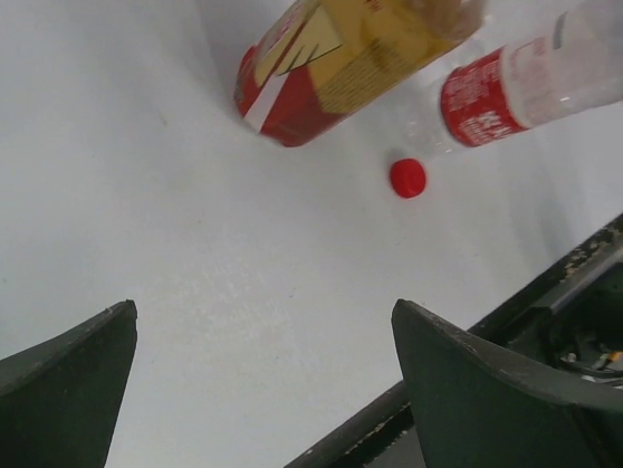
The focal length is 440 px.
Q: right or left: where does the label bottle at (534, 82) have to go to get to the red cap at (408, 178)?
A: Left.
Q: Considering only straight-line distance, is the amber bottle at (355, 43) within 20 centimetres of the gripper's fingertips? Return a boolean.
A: True
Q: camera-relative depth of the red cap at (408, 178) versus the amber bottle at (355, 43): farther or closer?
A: Farther.
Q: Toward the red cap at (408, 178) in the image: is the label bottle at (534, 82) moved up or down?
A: Down.
